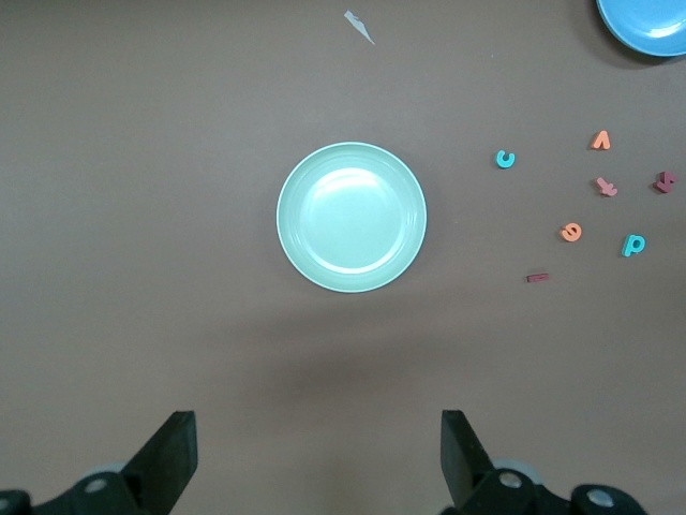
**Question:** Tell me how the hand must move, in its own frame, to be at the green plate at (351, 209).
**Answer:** right 1.6 cm, then up 9.8 cm, then forward 40.9 cm

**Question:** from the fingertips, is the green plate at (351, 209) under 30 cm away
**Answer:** no

